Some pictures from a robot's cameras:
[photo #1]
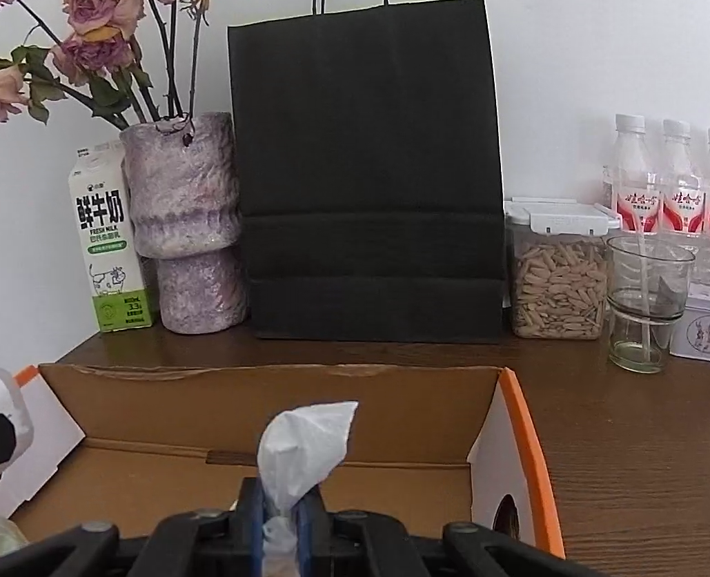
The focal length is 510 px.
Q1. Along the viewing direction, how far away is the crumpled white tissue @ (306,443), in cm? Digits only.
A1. 11.8

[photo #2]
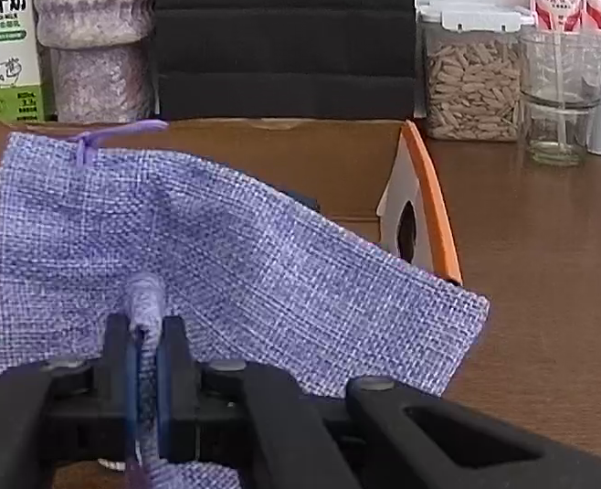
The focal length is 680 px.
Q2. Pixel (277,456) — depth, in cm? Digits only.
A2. 7.4

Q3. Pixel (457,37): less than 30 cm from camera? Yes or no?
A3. no

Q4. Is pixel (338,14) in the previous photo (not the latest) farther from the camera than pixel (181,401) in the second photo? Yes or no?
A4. yes

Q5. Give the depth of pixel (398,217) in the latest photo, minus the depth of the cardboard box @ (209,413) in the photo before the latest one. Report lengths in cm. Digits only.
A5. 7.0

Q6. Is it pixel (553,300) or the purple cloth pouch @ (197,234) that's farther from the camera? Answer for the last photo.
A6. pixel (553,300)

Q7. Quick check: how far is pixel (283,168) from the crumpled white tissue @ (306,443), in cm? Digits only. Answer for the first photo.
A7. 40.9

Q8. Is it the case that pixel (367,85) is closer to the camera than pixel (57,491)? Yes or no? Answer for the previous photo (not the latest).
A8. no

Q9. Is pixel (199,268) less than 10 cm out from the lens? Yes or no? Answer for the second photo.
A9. no

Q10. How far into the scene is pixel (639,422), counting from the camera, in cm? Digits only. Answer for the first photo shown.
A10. 34.3

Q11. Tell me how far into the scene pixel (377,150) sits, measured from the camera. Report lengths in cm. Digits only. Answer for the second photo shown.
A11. 45.2

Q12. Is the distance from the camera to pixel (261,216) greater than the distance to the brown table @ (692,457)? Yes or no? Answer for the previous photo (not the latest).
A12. yes

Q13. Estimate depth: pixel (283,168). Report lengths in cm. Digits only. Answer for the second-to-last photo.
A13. 49.2

